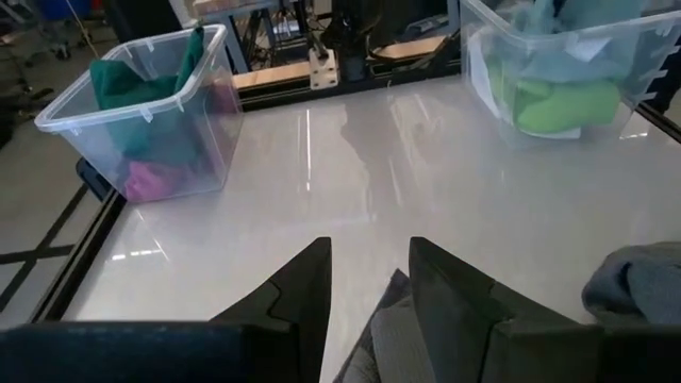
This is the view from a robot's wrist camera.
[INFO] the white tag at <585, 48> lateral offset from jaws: right 23.8 centimeters
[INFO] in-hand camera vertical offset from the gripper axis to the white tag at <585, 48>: up 7.7 centimeters
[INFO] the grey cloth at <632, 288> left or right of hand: right
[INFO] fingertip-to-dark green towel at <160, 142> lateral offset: left 23.3 centimeters
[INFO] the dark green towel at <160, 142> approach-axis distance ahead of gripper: 31.6 centimeters
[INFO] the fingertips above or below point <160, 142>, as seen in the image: below
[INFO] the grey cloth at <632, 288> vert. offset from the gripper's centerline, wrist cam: down 7.0 centimeters
